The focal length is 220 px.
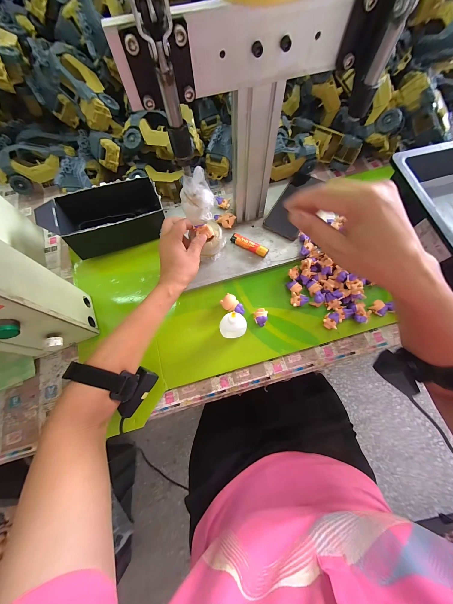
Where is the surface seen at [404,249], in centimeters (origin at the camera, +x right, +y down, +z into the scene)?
(14.9, -4.4, 18.5)

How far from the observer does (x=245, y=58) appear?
0.22 m

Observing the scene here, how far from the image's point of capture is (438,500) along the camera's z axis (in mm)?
820

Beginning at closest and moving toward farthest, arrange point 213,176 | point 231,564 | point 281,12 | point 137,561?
point 231,564, point 281,12, point 213,176, point 137,561

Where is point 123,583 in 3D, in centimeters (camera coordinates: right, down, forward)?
(-37.5, 102.1, 79.9)

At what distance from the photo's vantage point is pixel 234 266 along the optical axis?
1.429 feet

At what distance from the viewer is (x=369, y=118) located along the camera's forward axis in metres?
0.46

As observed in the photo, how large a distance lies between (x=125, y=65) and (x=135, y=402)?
39.3 centimetres

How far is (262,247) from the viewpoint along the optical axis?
439mm

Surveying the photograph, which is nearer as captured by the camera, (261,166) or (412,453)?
(261,166)

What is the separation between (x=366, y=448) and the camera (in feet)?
2.92

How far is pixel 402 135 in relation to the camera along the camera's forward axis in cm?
47.4

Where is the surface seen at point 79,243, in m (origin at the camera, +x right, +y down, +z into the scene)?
(-0.281, -0.111, 0.421)

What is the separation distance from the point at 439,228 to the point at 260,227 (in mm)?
298

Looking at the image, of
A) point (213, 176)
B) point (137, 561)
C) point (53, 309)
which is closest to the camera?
point (53, 309)

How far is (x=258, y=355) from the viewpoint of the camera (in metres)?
0.40

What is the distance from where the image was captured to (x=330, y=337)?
39.9cm

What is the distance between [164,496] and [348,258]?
3.831 ft

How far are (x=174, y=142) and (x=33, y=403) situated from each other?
0.46 metres

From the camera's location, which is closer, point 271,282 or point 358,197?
point 358,197

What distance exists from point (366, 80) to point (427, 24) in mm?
423

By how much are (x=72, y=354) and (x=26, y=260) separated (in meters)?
0.19

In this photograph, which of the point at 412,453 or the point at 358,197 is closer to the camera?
the point at 358,197
